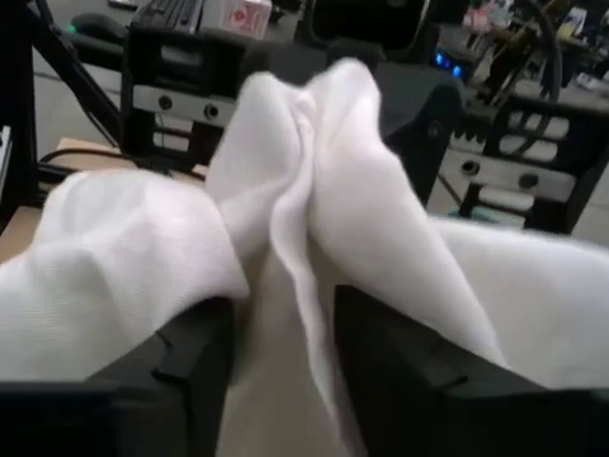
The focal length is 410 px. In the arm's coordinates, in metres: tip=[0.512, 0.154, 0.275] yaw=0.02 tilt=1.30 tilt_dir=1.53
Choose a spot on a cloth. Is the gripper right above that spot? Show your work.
Cloth: pixel (305, 221)
Going straight down, the gripper lands at: (284, 300)
Error right in the image ≈ -0.005 m (as if seen from straight overhead; perspective puts the point's pixel right of the landing spot)
Error up in the image ≈ -0.007 m (as if seen from straight overhead; perspective puts the point's pixel above the landing spot)
Image right, in the arm's axes = (cos(yaw), sin(yaw)) = (cos(0.02), sin(0.02)) = (1.000, 0.020)
Image up, in the arm's axes = (-sin(yaw), cos(yaw)) = (-0.020, 1.000)
Move = error right · image right + error up · image up = -0.005 · (1.000, 0.020) + (-0.007) · (-0.020, 1.000) = (-0.005, -0.007) m
Goal = tip + move = (0.512, 0.154) + (-0.005, -0.007) = (0.507, 0.147) m
Distance to move = √((-0.005)² + (-0.007)²) = 0.009 m
Lined up (within 0.02 m)? 0.009 < 0.02, so yes
